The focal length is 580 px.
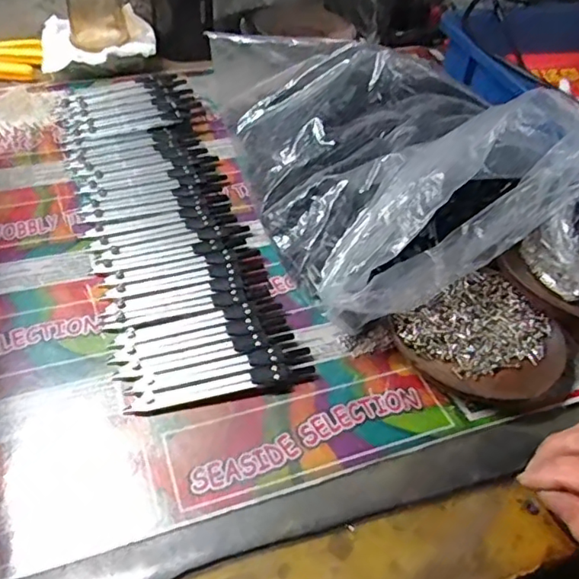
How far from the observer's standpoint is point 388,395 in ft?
1.20

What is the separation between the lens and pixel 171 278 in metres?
0.41

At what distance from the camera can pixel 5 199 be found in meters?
0.45

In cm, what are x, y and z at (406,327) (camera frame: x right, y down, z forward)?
(7.6, 2.5, 38.2)

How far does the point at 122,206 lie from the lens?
0.46 meters

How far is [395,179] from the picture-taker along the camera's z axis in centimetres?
39.4

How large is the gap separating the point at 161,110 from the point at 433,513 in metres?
0.41

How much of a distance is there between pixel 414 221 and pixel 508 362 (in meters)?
0.11

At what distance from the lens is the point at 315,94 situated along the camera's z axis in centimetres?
47.5

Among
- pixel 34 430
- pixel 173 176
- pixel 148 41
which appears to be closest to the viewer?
pixel 34 430

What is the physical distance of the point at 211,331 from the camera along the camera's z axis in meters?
0.38

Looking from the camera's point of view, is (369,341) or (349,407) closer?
(349,407)

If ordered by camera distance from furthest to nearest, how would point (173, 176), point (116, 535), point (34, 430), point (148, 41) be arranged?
point (148, 41) → point (173, 176) → point (34, 430) → point (116, 535)

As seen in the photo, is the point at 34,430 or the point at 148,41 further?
the point at 148,41

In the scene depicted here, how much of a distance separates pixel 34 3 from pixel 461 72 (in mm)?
449

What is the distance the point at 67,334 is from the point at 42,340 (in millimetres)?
16

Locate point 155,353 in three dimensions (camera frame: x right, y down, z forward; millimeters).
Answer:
(-85, 41, 364)

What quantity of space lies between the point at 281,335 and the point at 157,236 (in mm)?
129

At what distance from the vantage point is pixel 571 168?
0.43 meters

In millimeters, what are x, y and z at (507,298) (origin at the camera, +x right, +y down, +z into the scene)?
(153, 6, 412)

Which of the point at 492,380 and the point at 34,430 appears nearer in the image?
the point at 34,430

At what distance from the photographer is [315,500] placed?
31.5 cm

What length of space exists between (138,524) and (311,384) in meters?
0.13
